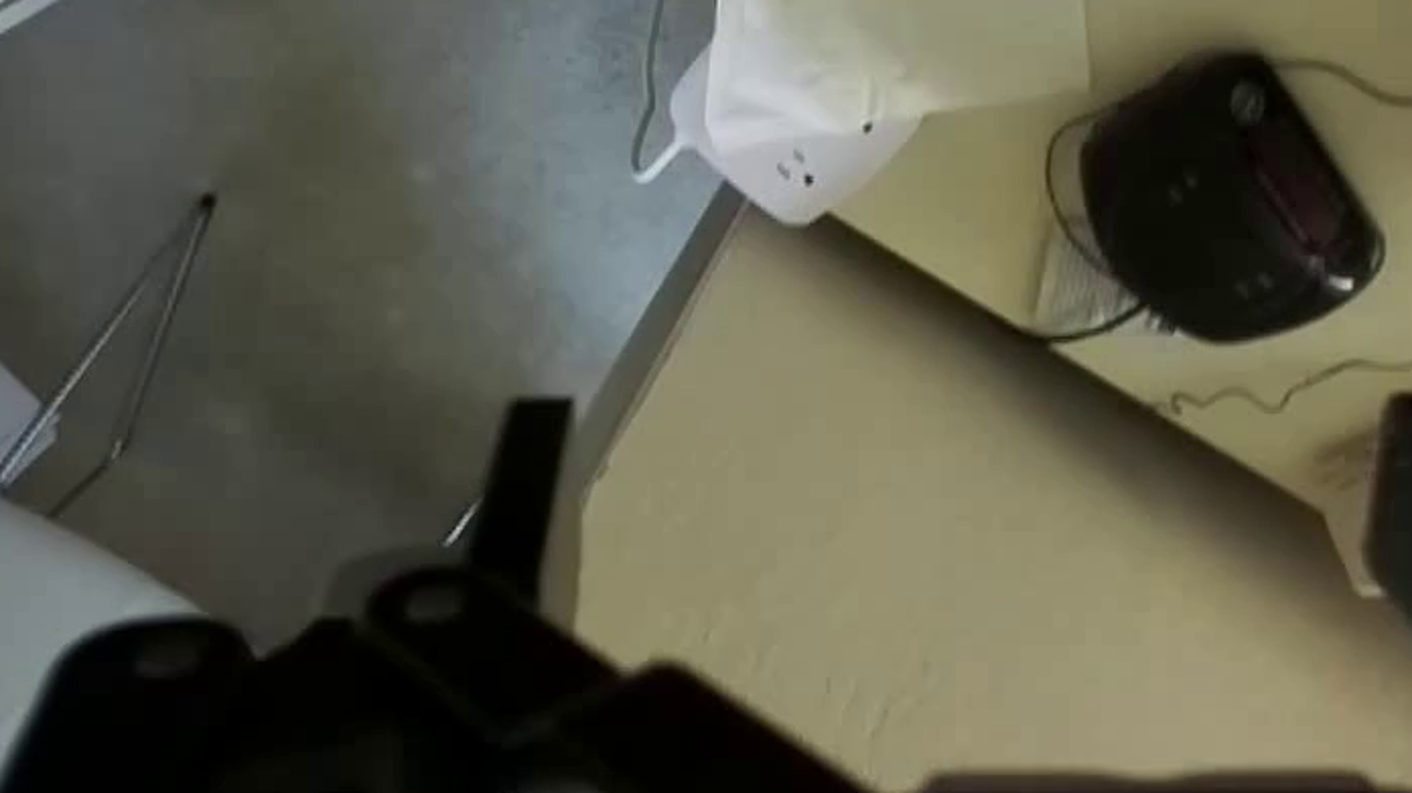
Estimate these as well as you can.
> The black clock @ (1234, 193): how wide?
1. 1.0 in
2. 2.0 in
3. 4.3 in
3.
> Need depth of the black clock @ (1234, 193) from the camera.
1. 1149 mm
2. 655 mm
2.
